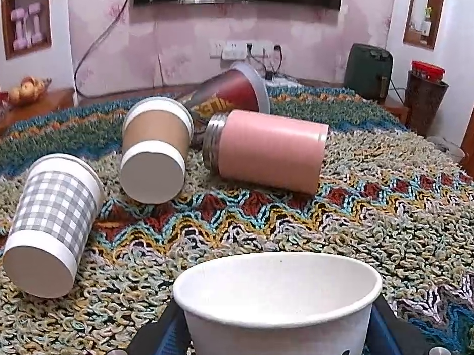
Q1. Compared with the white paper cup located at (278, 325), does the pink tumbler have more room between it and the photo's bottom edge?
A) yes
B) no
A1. A

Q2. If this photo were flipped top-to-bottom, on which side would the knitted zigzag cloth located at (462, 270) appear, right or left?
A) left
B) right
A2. B

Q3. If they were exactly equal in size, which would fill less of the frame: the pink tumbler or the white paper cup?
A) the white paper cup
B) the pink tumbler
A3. B

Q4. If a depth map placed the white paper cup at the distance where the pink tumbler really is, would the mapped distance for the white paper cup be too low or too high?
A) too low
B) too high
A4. B

